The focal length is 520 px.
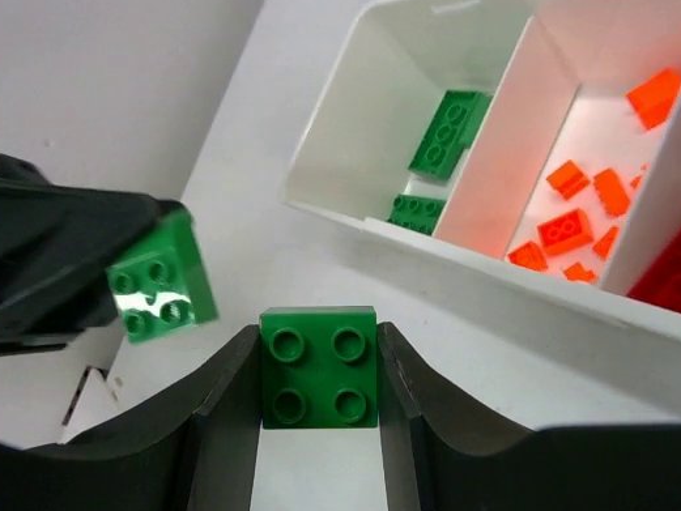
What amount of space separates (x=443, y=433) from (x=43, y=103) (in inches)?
29.27

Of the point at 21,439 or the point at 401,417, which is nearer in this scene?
the point at 401,417

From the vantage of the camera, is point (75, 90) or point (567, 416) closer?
point (567, 416)

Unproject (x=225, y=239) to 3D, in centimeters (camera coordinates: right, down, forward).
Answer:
(-12.8, -1.7, 57.7)

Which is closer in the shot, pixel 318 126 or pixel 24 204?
pixel 24 204

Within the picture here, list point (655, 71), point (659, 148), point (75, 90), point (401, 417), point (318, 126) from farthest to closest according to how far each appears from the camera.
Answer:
point (75, 90) > point (318, 126) > point (655, 71) > point (659, 148) > point (401, 417)

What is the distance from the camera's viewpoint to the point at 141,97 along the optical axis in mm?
730

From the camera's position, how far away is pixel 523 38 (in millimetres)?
258

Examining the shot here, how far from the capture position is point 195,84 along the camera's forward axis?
77.2cm

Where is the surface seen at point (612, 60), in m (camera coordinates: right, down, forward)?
(0.139, -0.100, 0.264)

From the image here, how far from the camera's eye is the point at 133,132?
733 mm

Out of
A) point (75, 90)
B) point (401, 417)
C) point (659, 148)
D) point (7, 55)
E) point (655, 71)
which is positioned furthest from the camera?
point (75, 90)

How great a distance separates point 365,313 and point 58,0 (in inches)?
28.01

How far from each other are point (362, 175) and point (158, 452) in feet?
1.030

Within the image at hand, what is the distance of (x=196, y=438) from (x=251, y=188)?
0.509m

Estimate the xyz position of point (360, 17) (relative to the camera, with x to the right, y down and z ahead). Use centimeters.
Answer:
(1.3, -15.4, 33.6)

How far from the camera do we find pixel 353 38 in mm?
338

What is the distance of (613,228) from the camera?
0.829ft

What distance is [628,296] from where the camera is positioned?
8.06 inches

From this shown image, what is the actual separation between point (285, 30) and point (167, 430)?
2.134 ft

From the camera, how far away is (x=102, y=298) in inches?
8.95

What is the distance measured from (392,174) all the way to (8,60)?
1.783ft

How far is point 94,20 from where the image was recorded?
2.223 feet
